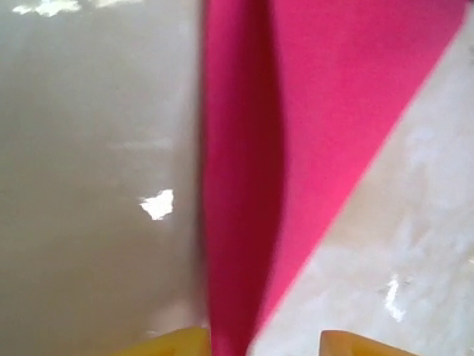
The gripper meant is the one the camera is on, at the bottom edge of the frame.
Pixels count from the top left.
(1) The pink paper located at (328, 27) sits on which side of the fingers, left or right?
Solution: Right, I think.
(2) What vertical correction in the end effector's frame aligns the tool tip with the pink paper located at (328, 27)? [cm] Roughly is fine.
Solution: You'd move 5 cm up.
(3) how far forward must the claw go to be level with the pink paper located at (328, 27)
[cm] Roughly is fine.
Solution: Estimated 4 cm.
